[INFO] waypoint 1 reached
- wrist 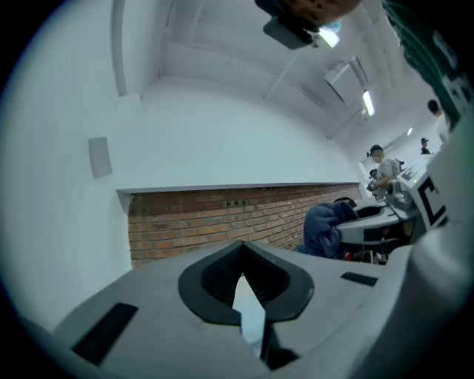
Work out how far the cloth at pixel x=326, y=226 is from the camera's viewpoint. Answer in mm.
Around 130 millimetres.
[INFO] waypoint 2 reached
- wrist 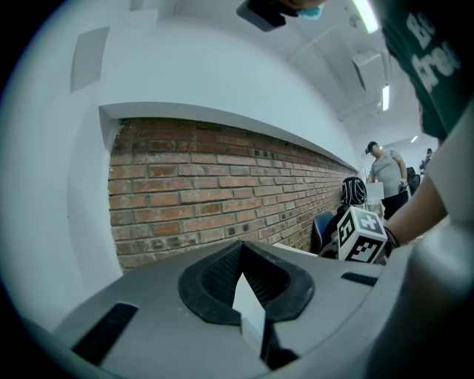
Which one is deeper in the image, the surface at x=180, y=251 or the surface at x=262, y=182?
The surface at x=262, y=182.
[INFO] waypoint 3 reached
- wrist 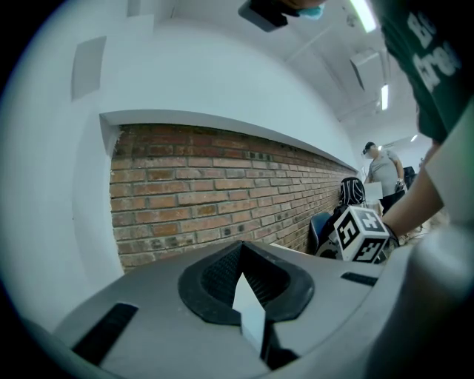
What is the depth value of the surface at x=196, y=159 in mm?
Around 514 millimetres.
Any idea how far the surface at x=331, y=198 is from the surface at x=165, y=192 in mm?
Around 1736 millimetres.
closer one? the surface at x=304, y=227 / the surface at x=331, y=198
The surface at x=304, y=227.
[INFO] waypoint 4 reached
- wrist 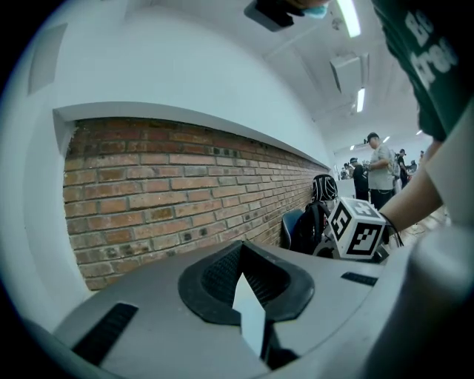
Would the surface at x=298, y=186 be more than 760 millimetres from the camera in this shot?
Yep.
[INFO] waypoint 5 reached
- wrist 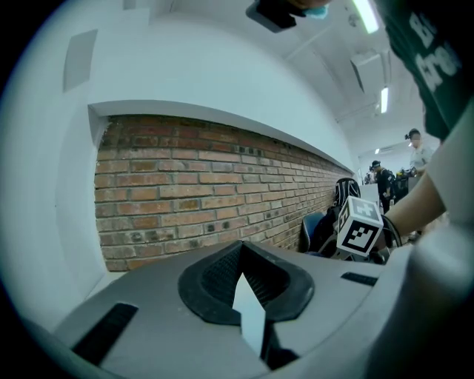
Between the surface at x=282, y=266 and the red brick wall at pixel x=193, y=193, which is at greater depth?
The red brick wall at pixel x=193, y=193.
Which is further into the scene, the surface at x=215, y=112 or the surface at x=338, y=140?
The surface at x=338, y=140.
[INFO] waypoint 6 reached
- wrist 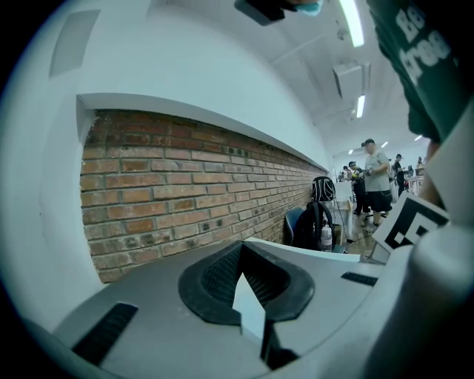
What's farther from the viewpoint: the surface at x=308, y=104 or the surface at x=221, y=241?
The surface at x=308, y=104.
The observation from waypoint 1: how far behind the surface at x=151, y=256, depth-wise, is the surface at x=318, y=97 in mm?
Around 1205 millimetres.
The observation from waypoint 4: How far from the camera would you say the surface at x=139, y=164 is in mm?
Around 363 millimetres.
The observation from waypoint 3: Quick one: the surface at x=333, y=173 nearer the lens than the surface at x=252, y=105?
Nope.
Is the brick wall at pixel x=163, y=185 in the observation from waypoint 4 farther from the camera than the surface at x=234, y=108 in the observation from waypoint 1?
Nope.
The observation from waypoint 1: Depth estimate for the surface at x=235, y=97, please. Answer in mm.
Around 1353 millimetres.
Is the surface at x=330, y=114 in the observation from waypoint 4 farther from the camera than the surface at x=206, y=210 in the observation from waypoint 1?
Yep.
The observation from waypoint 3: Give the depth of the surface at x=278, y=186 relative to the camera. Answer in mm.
Around 741 millimetres.
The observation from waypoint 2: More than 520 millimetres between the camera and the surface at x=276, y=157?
Yep.
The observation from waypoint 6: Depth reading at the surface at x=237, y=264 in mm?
Around 95 millimetres.
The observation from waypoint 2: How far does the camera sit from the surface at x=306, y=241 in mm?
Around 785 millimetres.
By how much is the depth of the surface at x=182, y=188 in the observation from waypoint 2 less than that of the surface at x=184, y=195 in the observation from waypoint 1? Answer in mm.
344 millimetres.
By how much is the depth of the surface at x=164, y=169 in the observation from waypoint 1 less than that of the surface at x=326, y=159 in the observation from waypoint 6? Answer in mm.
2471 millimetres.
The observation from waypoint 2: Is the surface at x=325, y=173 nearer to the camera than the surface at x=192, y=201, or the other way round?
The surface at x=192, y=201.
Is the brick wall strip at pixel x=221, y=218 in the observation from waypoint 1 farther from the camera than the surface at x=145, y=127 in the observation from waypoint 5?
Yep.
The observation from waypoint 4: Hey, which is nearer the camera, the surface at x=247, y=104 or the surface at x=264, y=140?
The surface at x=247, y=104.
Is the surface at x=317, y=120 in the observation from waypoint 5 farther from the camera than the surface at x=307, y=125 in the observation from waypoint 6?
Nope.
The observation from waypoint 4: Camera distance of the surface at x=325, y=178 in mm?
Around 1321 millimetres.
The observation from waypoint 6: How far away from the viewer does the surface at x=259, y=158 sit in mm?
Around 859 millimetres.
